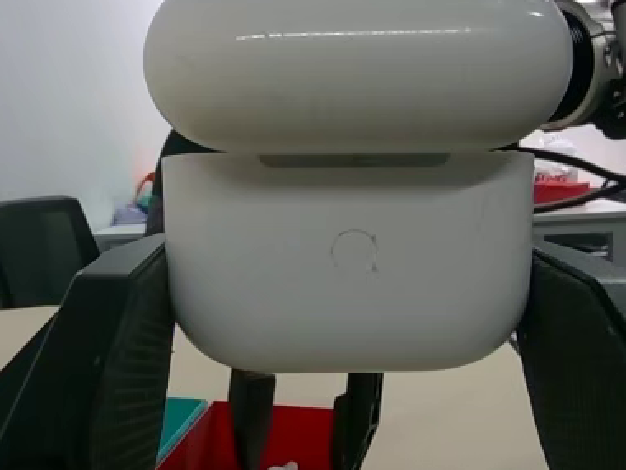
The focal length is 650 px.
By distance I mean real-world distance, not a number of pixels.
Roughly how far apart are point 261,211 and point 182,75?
21 millimetres

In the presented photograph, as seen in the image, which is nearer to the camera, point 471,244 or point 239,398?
point 471,244

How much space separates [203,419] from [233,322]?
25.7 centimetres

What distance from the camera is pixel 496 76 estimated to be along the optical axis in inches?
2.84

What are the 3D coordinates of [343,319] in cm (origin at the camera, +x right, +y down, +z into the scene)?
(0.4, 1.1, 8.9)

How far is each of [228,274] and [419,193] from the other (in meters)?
0.027

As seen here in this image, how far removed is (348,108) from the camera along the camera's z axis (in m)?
0.073

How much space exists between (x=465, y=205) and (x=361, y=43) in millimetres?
25

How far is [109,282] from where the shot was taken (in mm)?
76

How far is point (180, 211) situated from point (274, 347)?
2.3 cm

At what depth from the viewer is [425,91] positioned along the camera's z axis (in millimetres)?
72

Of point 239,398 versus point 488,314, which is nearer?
point 488,314

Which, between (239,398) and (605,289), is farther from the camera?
(239,398)

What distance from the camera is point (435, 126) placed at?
7.4 cm

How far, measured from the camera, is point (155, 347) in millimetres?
80

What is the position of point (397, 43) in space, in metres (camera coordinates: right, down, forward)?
(0.009, -0.021, 0.071)

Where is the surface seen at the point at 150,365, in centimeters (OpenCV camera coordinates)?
(-2.0, 1.6, 7.8)

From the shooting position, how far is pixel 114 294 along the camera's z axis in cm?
7.4

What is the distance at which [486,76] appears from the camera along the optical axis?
72mm

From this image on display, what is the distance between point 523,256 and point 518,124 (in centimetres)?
1.9

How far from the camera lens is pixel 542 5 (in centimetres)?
7.5
